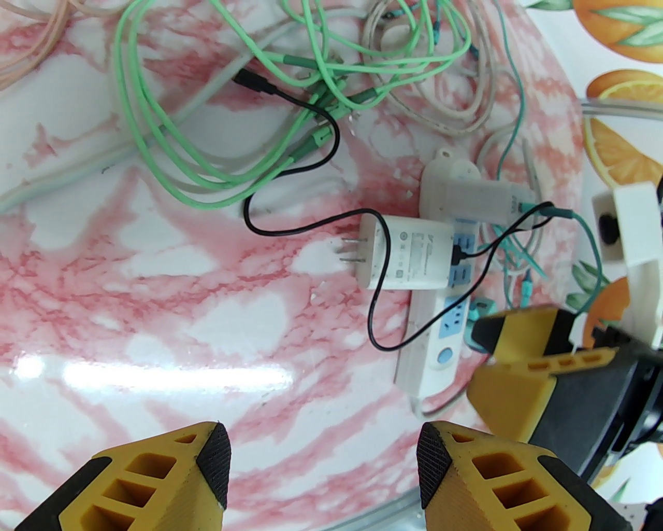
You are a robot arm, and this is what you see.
left or right for the white square charger plug at x=409, y=254
Answer in a sentence.
Relative to the end effector, the white square charger plug at x=409, y=254 falls on the right.
Determine whether the long white power strip at x=440, y=338 is within 30 cm of the end-effector fingertips. Yes or no?
Yes.
Going 32 cm along the direction the fingers point: short of the white square charger plug at x=409, y=254 still? Yes or no?
No.
